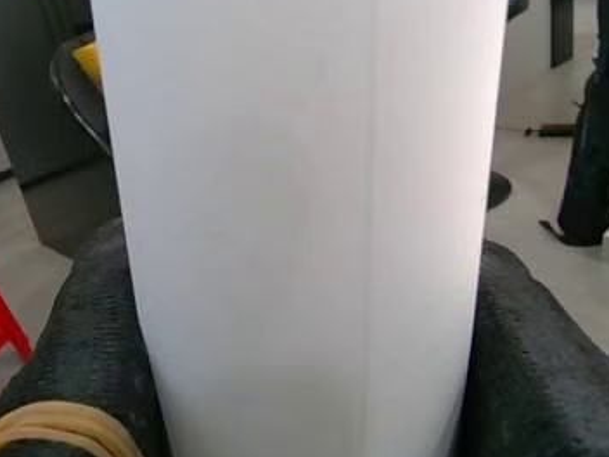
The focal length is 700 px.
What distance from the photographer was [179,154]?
0.058 metres

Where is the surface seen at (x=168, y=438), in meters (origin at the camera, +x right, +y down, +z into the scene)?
(-0.014, 0.022, 0.072)

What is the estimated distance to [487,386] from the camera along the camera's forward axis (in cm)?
7.0

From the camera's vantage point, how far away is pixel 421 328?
64 millimetres

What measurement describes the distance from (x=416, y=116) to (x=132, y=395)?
0.036 meters

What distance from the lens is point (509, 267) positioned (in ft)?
0.264

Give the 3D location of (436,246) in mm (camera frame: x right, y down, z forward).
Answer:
(11, 2, 62)

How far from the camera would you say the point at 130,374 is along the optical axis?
66 millimetres

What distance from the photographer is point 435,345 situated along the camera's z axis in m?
0.066

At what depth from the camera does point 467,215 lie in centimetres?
6.4

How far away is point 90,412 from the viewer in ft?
0.196

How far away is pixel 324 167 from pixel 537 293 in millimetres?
33

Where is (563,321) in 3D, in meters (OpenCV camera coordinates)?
(0.026, 0.009, 0.072)

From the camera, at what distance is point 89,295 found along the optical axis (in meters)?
0.073
